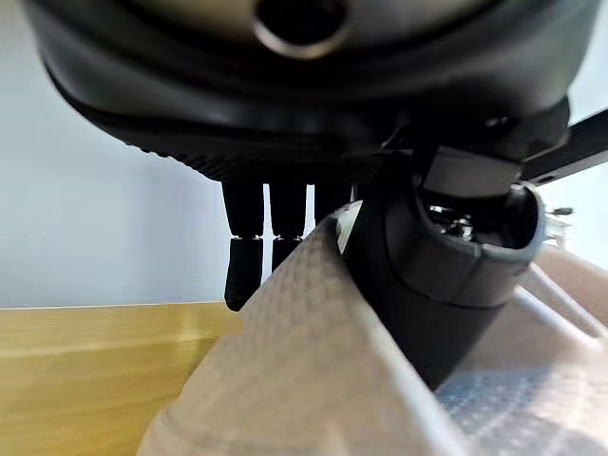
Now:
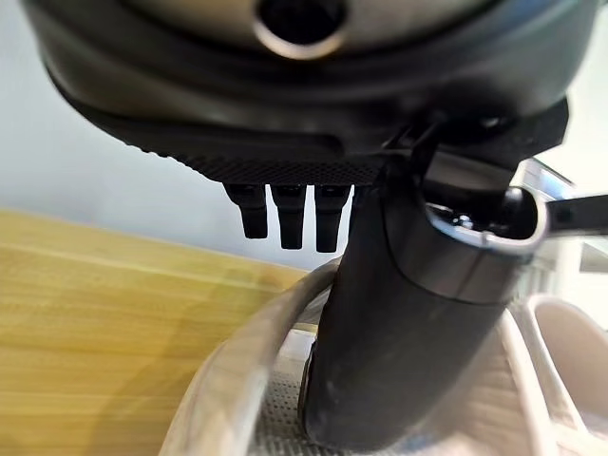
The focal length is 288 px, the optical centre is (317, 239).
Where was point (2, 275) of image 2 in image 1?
out of view
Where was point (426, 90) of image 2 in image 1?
on the gripper
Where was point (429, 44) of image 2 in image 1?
on the gripper
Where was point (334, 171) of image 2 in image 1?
on the gripper
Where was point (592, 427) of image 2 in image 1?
out of view
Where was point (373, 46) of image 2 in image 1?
on the gripper
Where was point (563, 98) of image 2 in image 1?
on the gripper
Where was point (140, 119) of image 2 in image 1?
on the gripper
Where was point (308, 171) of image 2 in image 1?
on the gripper
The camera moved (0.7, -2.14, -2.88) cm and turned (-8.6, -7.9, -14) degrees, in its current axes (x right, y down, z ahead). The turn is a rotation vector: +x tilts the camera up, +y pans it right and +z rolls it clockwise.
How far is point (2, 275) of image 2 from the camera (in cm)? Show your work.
Same point in image 1: out of view, so can't triangulate
Estimated depth ≈ 16.2 cm
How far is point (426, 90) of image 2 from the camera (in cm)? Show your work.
Same point in image 1: it moves with the camera, so can't triangulate
Estimated depth ≈ 4.6 cm
